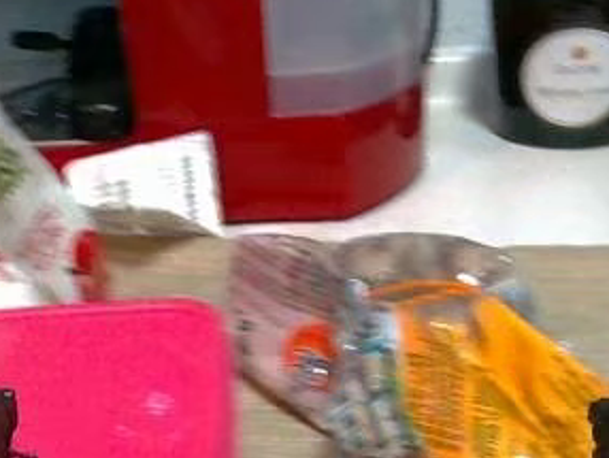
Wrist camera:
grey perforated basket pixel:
not in frame
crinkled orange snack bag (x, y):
446,405
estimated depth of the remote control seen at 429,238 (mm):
not found
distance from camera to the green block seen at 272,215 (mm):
no green block in view
